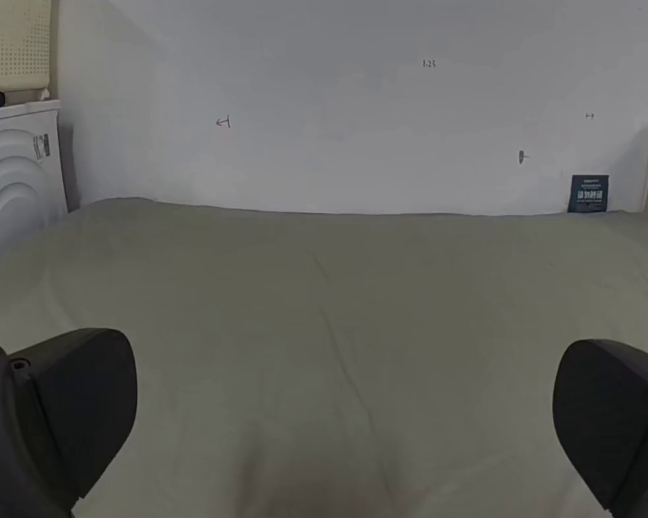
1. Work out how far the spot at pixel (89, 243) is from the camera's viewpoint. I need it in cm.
approx. 83.4 cm
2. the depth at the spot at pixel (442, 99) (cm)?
approx. 103.3 cm
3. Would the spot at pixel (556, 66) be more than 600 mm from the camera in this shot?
yes
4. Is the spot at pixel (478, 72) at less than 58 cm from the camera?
no
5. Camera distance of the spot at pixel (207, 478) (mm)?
approx. 349 mm
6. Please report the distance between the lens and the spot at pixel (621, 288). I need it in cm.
approx. 63.1 cm
